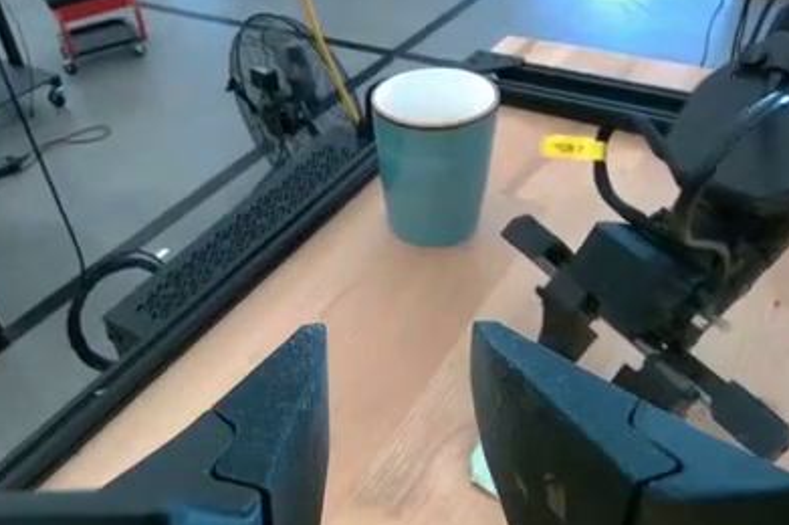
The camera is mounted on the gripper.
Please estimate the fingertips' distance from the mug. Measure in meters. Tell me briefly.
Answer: Around 0.365 metres, I'd say.
